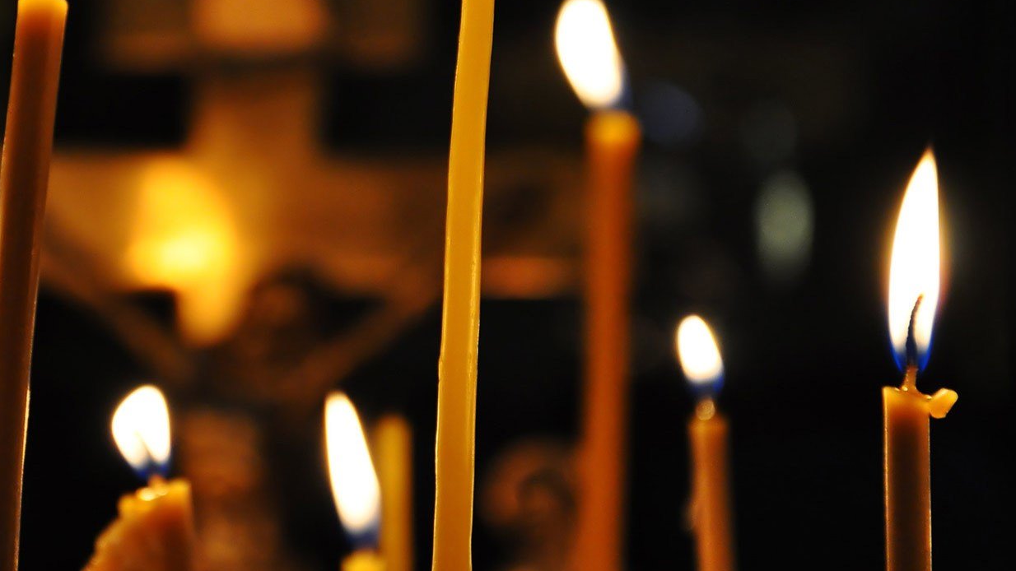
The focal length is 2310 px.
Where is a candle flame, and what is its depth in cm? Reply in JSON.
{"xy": [915, 266], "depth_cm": 32.1}
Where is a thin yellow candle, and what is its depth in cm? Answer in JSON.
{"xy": [709, 480], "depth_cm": 34.7}
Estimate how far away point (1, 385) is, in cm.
28.9
